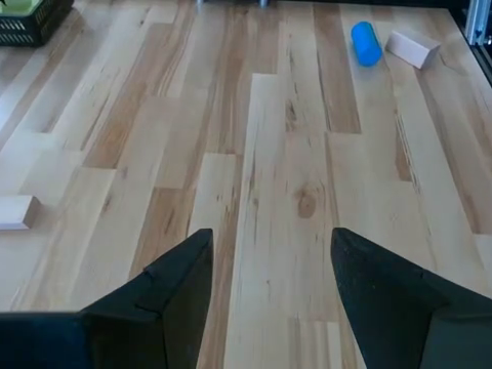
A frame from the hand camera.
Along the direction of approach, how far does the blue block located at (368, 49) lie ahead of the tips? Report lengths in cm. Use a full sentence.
The gripper's remaining advance to be level with the blue block located at (368, 49) is 38.2 cm.
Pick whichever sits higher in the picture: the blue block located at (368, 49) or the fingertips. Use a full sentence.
In the picture, the blue block located at (368, 49) appears higher than the fingertips.
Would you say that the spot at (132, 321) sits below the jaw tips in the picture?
Yes.
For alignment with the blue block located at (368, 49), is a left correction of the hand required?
no
